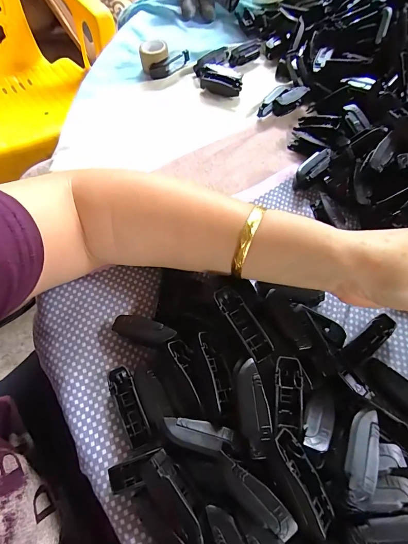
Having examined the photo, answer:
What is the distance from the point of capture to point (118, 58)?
437mm

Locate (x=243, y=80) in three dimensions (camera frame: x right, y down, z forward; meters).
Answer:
(0.049, -0.235, 0.402)

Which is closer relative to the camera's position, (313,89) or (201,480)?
(201,480)

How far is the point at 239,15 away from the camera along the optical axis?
1.560ft

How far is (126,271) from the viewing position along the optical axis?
0.289 meters

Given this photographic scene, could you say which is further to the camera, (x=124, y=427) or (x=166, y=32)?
(x=166, y=32)

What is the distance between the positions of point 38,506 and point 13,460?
0.046 m

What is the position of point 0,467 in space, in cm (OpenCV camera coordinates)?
(-13.6, 13.0, 21.9)

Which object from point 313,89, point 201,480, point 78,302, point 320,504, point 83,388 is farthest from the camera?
point 313,89

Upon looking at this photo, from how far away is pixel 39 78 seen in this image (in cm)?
116.2

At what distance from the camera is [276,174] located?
340 millimetres

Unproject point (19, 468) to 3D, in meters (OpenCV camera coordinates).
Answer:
(-0.133, 0.141, 0.237)

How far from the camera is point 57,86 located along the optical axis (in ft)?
3.711

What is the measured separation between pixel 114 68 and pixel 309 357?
42.5 cm

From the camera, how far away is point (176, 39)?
45.5 cm

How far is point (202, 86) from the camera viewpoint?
40.1 cm

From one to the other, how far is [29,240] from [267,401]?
0.181 meters

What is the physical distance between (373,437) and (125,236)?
0.209 meters

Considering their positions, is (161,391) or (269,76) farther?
(269,76)

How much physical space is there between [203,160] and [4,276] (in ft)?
0.730

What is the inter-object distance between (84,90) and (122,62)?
6.8 centimetres

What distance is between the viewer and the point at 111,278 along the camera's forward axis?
0.286 meters

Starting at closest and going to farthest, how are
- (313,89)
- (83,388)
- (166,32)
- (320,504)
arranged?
(320,504), (83,388), (313,89), (166,32)
